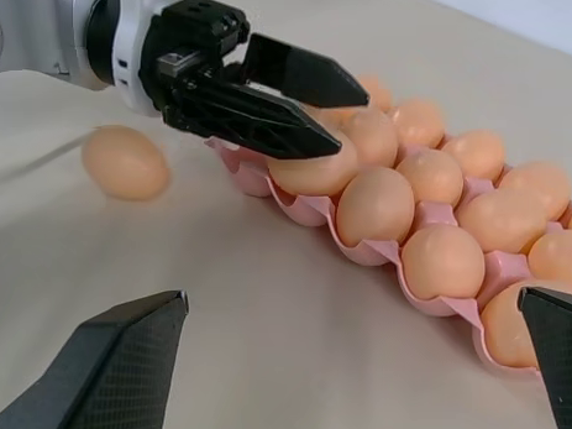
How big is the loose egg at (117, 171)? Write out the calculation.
Real size ≈ 4.1 cm
Edge pixels: (100, 189), (149, 140)
Size in pixels = √((149 - 100)² + (189 - 140)²) = 69 px
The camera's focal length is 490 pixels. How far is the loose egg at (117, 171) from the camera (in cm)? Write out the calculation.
Depth = focal length × real size / size in pixels = 490 × 4.1 / 69 = 29.1 cm
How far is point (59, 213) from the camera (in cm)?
30.0
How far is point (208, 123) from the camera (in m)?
0.224
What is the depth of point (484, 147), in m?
0.294
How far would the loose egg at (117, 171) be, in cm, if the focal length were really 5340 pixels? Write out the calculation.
Depth = focal length × real size / size in pixels = 5340 × 4.1 / 69 = 317.3 cm
